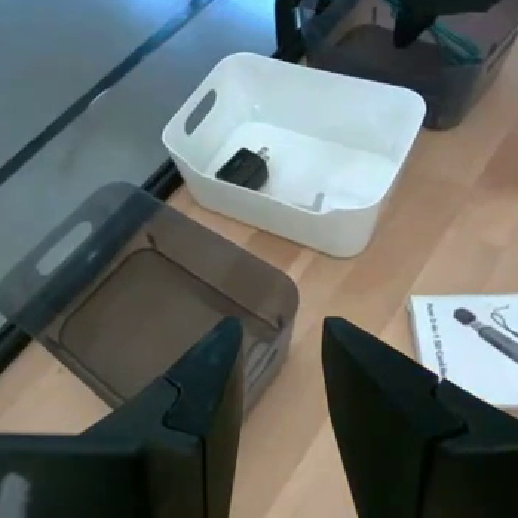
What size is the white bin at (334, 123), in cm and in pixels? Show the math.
Real size ≈ 20.3 cm
Edges: (185, 102), (393, 181)
Size in pixels = √((393 - 185)² + (181 - 102)²) = 222 px
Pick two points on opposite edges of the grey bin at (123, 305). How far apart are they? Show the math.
Real size ≈ 14.9 cm
Edges: (100, 393), (199, 224)
Size in pixels = √((199 - 100)² + (393 - 224)²) = 196 px
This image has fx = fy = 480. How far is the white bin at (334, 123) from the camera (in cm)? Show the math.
Distance = focal length × real size / size in pixels = 480 × 20.3 / 222 = 43.9 cm
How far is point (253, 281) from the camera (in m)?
0.35
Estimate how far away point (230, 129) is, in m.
0.49
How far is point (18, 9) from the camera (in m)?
2.52
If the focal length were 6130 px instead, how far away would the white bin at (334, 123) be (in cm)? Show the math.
Distance = focal length × real size / size in pixels = 6130 × 20.3 / 222 = 560.5 cm
